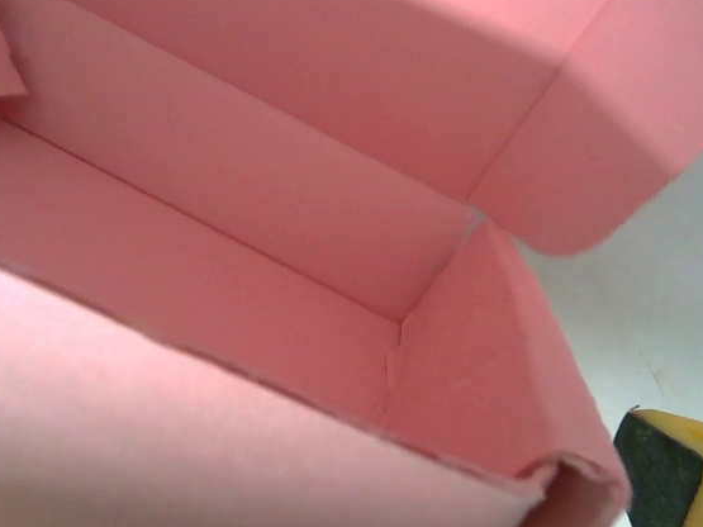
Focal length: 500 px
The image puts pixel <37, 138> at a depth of 0.156 m.
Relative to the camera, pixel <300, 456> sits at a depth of 0.044 m.
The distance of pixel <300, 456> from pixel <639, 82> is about 0.090 m.
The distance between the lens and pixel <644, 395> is 0.135 m.
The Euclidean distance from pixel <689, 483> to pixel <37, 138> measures 0.184 m.
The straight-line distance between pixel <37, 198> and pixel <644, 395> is 0.177 m.
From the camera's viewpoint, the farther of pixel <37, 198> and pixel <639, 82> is pixel <37, 198>.
